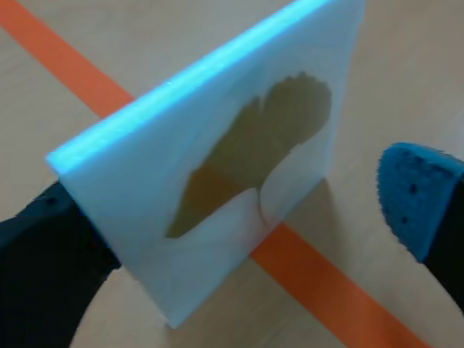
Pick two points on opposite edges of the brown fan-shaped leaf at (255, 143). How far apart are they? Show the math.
Physical span ≈ 5.9 cm
Edges: (168, 231), (319, 80)
Apparent span = √((319 − 168)² + (231 − 80)²) = 214 px
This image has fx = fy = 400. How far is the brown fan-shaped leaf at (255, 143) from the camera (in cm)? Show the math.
Depth = focal length × physical span / apparent span = 400 × 5.9 / 214 = 11.0 cm
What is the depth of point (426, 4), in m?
0.238
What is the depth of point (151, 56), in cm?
22.3
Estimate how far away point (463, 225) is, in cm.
8.9
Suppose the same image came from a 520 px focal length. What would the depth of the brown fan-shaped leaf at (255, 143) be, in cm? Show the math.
Depth = focal length × physical span / apparent span = 520 × 5.9 / 214 = 14.3 cm
